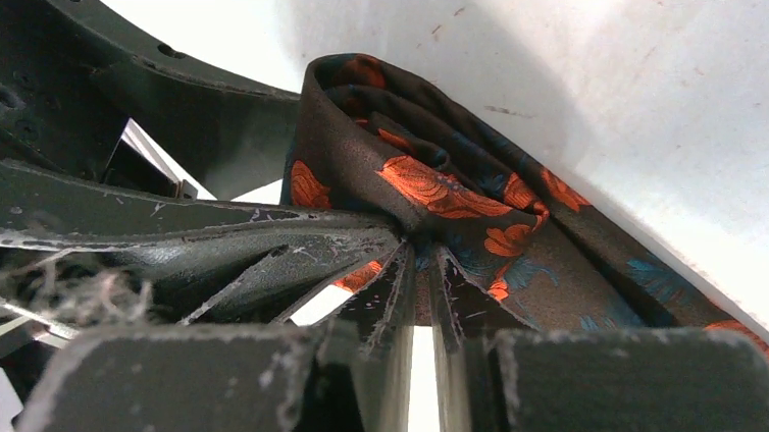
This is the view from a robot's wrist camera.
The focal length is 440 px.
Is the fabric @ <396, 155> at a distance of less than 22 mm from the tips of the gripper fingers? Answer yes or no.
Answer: no
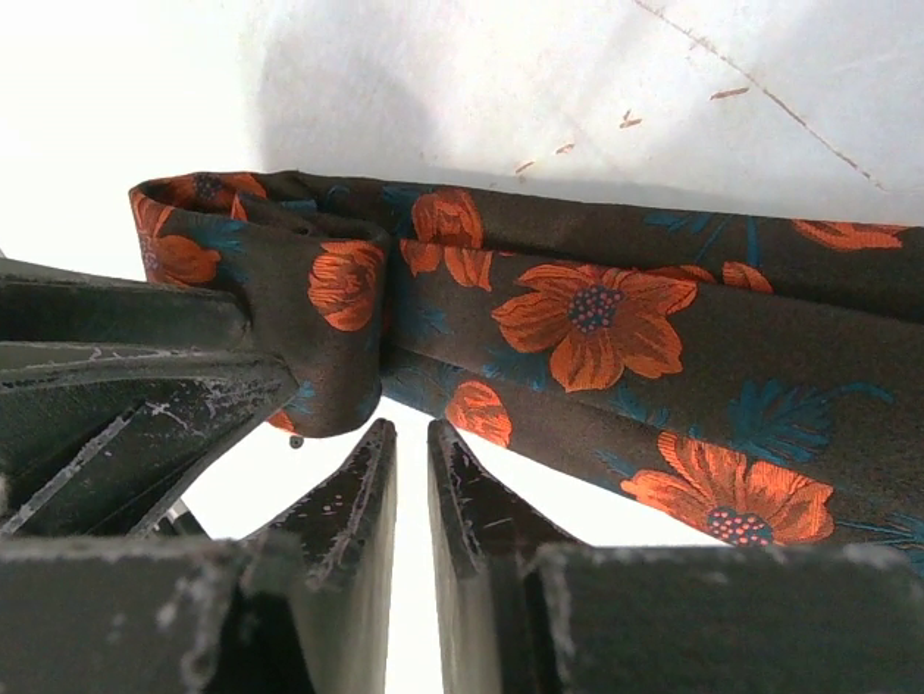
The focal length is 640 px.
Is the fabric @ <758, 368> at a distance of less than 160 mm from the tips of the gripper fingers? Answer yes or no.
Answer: yes
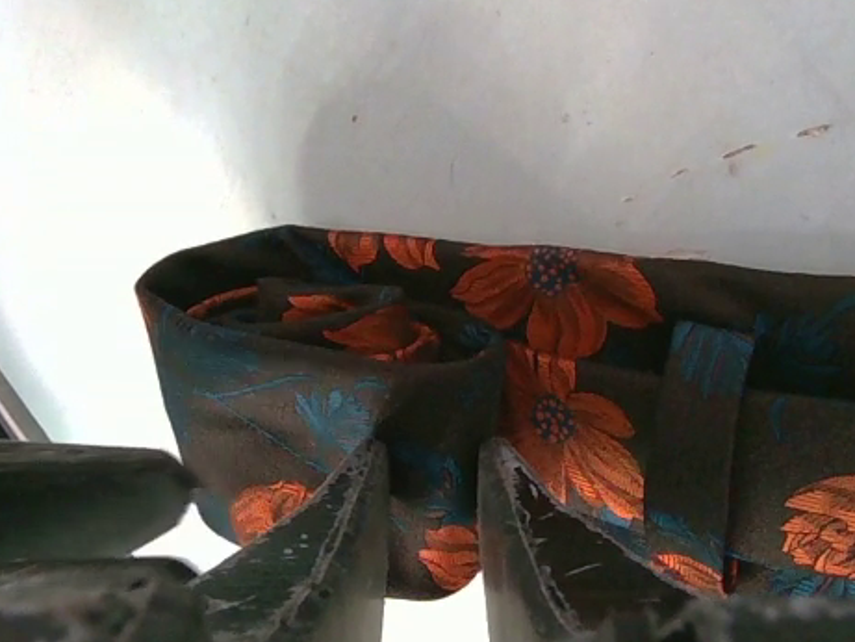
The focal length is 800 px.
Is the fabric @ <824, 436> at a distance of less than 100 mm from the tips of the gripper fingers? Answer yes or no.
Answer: yes
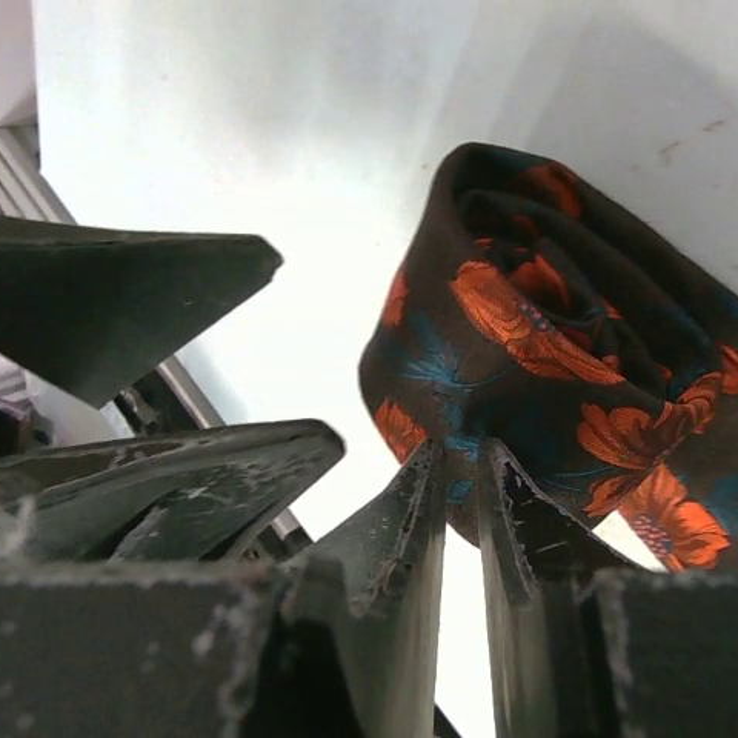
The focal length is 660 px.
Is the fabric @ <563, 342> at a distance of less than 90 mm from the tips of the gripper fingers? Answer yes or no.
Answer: yes
